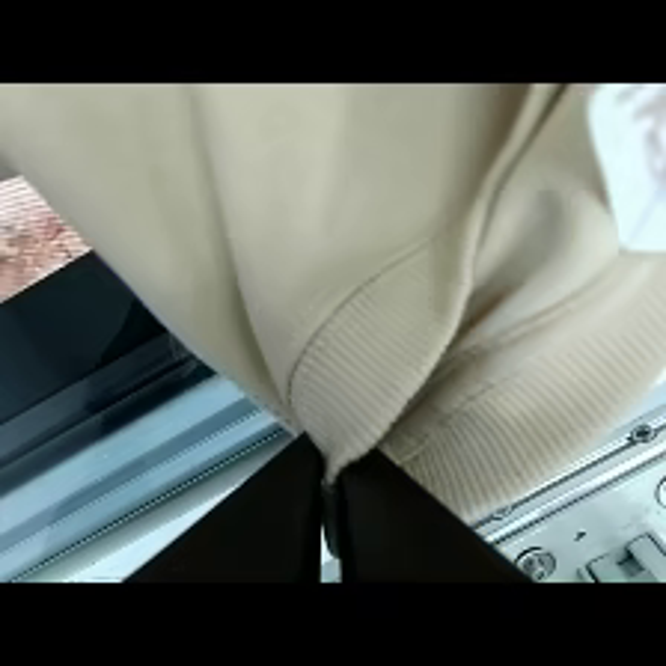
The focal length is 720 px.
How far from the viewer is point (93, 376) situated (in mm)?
264

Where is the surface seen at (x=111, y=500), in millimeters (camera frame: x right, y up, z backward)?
(-80, -63, -287)

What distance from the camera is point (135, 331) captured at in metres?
0.258

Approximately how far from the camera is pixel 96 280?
0.248 meters

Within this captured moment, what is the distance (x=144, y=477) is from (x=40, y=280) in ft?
0.289

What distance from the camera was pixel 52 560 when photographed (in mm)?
295

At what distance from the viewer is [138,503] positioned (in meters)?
0.288

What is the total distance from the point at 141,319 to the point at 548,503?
0.181 meters

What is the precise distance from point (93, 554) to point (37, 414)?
6.8cm

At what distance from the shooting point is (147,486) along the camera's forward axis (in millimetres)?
285

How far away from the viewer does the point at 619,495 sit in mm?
292

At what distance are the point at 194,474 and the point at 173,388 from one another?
0.129ft

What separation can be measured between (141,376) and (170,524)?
69 millimetres

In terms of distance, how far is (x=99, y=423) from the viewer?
272 millimetres

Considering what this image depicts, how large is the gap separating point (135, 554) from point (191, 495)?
0.125ft

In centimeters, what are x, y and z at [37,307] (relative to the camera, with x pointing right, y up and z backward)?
(-9.6, 1.3, -24.9)

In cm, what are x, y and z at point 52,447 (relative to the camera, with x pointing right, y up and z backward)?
(-10.0, -4.0, -27.4)

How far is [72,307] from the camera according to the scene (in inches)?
9.88
